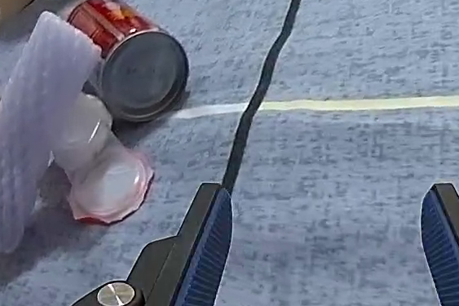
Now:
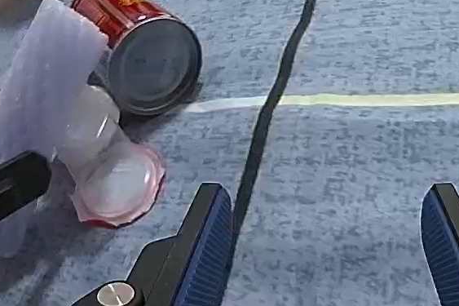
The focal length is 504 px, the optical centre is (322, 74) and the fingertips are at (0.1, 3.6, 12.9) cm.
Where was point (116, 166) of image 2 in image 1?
[109, 168]
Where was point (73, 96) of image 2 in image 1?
[69, 104]
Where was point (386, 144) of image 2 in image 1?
[355, 144]
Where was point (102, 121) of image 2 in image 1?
[94, 127]
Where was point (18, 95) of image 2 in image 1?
[18, 102]
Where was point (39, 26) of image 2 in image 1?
[37, 39]
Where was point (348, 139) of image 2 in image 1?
[321, 140]
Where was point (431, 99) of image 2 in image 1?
[399, 103]
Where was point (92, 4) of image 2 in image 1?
[86, 18]
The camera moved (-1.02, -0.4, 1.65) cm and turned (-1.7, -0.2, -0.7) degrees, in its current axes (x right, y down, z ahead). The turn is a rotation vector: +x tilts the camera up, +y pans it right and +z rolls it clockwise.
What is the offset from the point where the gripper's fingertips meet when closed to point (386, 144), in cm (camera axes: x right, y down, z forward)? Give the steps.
Match in image 1: (355, 144)
Lens distortion: small
Without the rotation = (355, 144) rotated by (1.7, 0.2, 0.7) degrees = (356, 129)
Disparity in x = 356 − 386 = -30 px
Pixels from centre = 356 − 322 = 34 px
Depth = (focal length × move right − pixels from centre × move ahead) / disparity = (504 × (-1.02) − 34 × 1.65) / (-30) = (-514.08 − 56.1) / (-30) = -570.18 / (-30) = 19.0 cm
Right of the camera = (x − centre x) × depth / focal length = (386 − 322) × 19.0 / 504 = 2.4 cm
Down from the camera = (y − centre y) × depth / focal length = (144 − 74) × 19.0 / 504 = 2.6 cm
From the fingertips = (right, down, depth) − fingertips = (2.4, 2.6, 19.0) − (0.1, 3.6, 12.9) = (2.3, -1.0, 6.1) cm
Would the fingertips close on that exact spot? no
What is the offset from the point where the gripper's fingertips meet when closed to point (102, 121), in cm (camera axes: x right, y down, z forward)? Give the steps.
Match in image 1: (94, 127)
Lens distortion: significant, but it mostly cancels in the depth
Without the rotation = (94, 127) rotated by (1.7, 0.2, 0.7) degrees = (96, 109)
Disparity in y = 109 − 121 = -12 px
Pixels from centre = 109 − 74 = 35 px
Depth = (focal length × move down − pixels from centre × move ahead) / disparity = (504 × (-0.4) − 35 × 1.65) / (-12) = (-201.6 − 57.75) / (-12) = -259.35 / (-12) = 21.6 cm
Right of the camera ≈ -10.2 cm
Down from the camera ≈ 2.2 cm
From the fingertips = (right, down, depth) − fingertips = (-10.2, 2.2, 21.6) − (0.1, 3.6, 12.9) = (-10.3, -1.4, 8.7) cm
Would the fingertips close on that exact spot? no
